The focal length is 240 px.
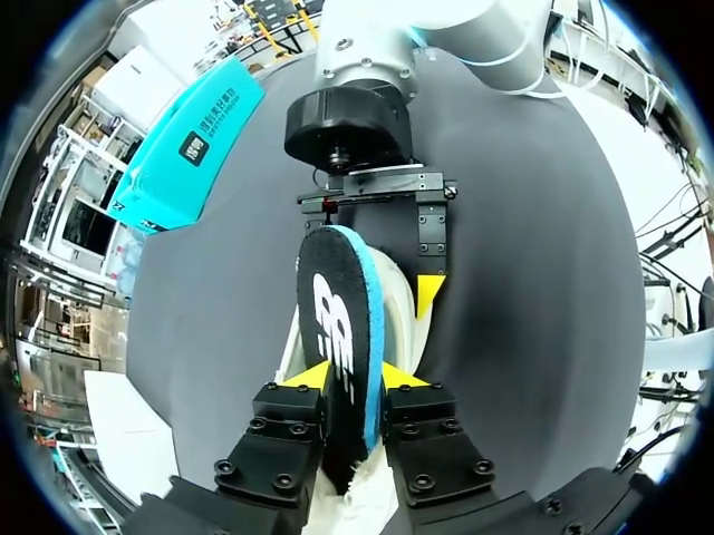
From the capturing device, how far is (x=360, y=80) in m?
0.14

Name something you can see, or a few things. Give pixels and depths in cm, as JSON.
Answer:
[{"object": "insole", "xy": [335, 319], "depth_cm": 10.7}]

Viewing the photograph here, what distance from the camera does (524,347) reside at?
0.16 meters

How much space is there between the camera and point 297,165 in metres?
0.30

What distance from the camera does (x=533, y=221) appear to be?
0.18 meters

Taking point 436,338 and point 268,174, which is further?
point 268,174

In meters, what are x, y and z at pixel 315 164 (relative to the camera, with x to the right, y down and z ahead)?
(-0.028, -0.075, 0.150)

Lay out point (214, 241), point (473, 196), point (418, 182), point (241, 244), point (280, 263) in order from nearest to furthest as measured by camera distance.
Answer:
1. point (418, 182)
2. point (473, 196)
3. point (280, 263)
4. point (241, 244)
5. point (214, 241)

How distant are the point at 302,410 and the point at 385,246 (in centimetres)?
17.8

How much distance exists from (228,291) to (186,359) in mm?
142

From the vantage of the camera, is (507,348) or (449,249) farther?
(449,249)

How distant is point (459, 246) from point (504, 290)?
5.9cm

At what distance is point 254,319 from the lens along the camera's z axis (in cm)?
25.4

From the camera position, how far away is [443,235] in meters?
0.15

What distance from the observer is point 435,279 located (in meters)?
0.16

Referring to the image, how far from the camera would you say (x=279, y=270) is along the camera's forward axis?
26.1 cm

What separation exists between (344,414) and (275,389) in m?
0.04

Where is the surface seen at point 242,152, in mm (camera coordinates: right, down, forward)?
(-216, -233, 373)
